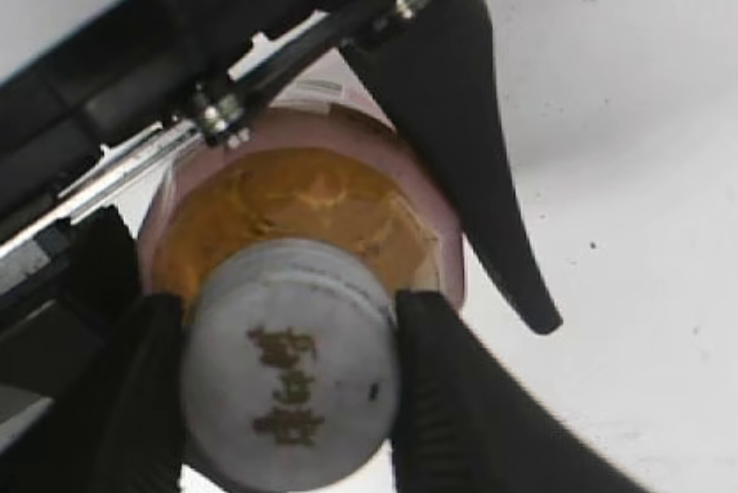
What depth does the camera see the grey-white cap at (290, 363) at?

I'd estimate 4.2 in.

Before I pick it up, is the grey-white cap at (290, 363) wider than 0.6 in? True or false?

true

